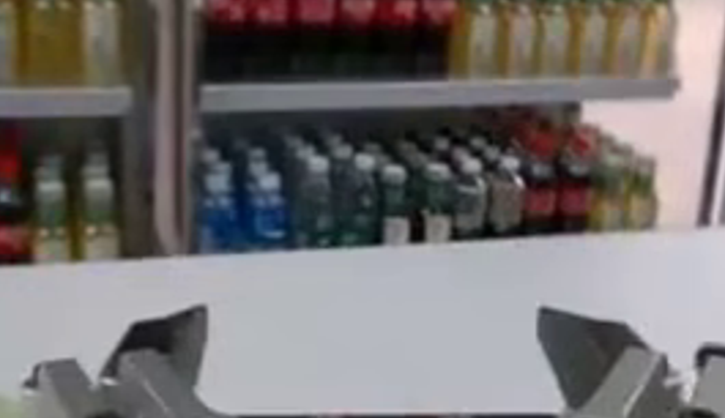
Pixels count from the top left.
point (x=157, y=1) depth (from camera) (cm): 121
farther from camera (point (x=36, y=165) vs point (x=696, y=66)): point (x=696, y=66)
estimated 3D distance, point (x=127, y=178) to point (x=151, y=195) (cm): 12
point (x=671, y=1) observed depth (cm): 165
